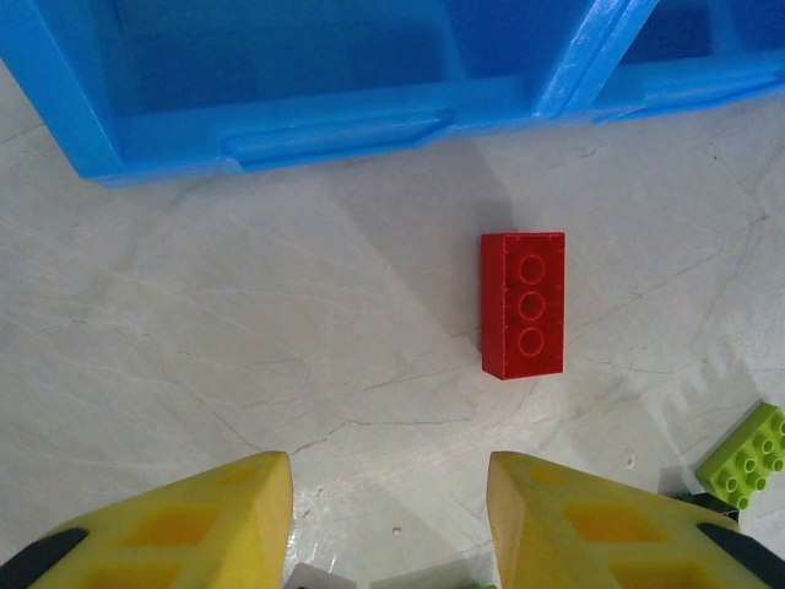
Query: Please tell me how far I should go up or down in the gripper frame to center on the blue bin at column 149, row 88. A rough figure will do. Spell it out.
Result: Up six centimetres
Query: lateral offset of the cropped lime brick at column 740, row 466 from the end effector's fingertips. A rough figure will do. Spell it out.
Result: Right twenty centimetres
Query: Given the gripper's current pointing direction, how far ahead of the fingertips is the blue bin at column 149, row 88? A rough figure will do. Spell it out.
Result: Thirteen centimetres
Query: What is the forward (approach-axis) distance from the jaw tips to the cropped lime brick at column 740, row 466? A rough figure will do. Spell it out.
Result: Fourteen centimetres
Query: For alignment with the blue bin at column 149, row 88, is a rightward move of the end effector required? Write 1 for yes and 0 for no.
Result: 0
